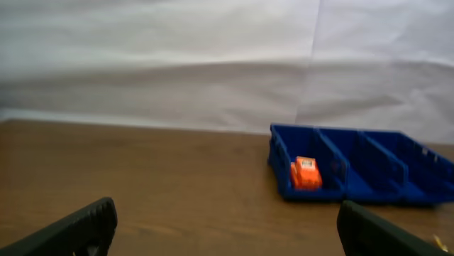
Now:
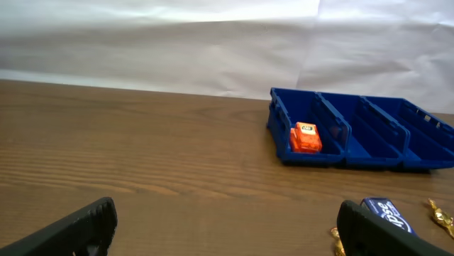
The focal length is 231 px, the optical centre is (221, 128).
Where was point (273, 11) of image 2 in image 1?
[270, 52]
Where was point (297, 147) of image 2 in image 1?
[298, 183]
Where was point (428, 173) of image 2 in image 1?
[432, 207]
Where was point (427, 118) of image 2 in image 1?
[424, 152]
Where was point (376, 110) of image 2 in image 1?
[373, 145]
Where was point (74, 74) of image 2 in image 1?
[83, 112]
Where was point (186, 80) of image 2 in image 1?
[189, 117]
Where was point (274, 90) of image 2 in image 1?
[273, 126]
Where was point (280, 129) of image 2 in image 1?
[280, 165]
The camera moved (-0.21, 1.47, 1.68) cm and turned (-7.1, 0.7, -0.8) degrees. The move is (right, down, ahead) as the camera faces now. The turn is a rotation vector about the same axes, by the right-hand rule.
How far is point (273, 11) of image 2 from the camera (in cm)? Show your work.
Same point in image 1: (270, 52)
Lens distortion: small
Corrected for the turn = (270, 52) rotated by (7.1, -0.7, 0.8) degrees = (271, 20)
Disparity in y = 20 - 11 = 9 px, too small to triangulate
Estimated depth: about 51.4 cm
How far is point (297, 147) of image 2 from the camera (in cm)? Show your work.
Same point in image 1: (298, 183)
Lens distortion: small
Corrected for the turn = (298, 183) rotated by (7.1, -0.7, 0.8) degrees = (293, 154)
Disparity in y = 154 - 147 = 7 px, too small to triangulate
Estimated depth: about 39.1 cm
